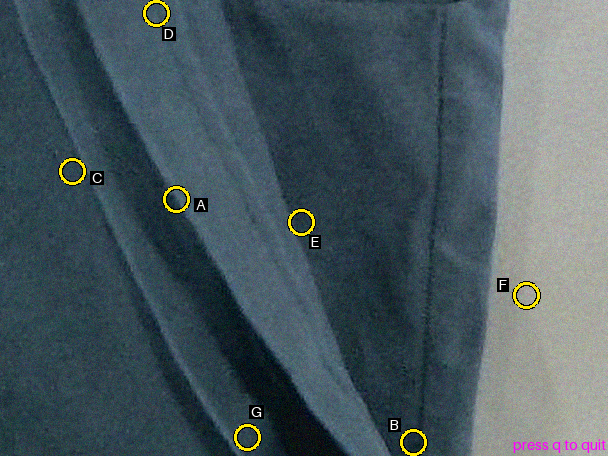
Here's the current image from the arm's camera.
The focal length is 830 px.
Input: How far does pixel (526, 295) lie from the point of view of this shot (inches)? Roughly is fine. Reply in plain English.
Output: Along the camera's viewing axis, pixel (526, 295) is 8 inches out.
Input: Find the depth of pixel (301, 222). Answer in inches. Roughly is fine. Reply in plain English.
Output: The camera is separated from pixel (301, 222) by 8 inches.
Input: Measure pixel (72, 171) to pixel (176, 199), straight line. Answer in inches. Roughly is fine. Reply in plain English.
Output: As the crow flies, pixel (72, 171) to pixel (176, 199) is 1 inch.
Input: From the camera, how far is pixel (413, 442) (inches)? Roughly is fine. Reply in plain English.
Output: Looking through the camera, pixel (413, 442) is about 7 inches away.
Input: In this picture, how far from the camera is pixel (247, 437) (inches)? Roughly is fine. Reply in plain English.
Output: The distance from the camera to pixel (247, 437) is 7 inches.
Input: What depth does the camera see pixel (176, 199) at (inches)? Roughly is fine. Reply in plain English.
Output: Pixel (176, 199) appears at a camera distance of 7 inches.
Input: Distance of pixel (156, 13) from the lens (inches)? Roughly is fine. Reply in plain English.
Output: The distance from the camera to pixel (156, 13) is 7 inches.
